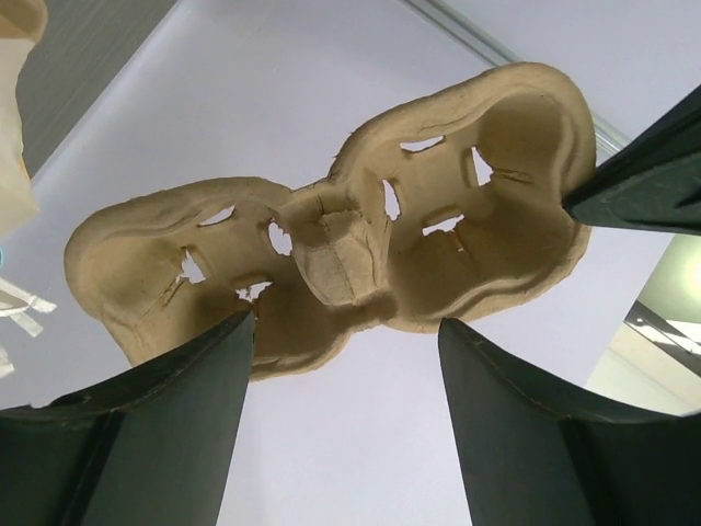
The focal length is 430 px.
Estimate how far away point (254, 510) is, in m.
0.656
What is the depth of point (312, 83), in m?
0.727
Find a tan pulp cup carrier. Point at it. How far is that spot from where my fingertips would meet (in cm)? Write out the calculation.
Where the fingertips would meet: pixel (344, 314), depth ≈ 14.9 cm
Tan pulp cup carrier: pixel (362, 269), depth ≈ 16.7 cm
Forward = object depth − fingertip depth = 16.7 − 14.9 = 1.8 cm
Right of the fingertips ≈ 0.7 cm
Down from the fingertips ≈ -1.5 cm
Distance = √(forward² + right² + down²) = √(1.8² + 0.7² + (-1.5)²) = 2.4 cm
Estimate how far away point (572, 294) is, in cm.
70.6
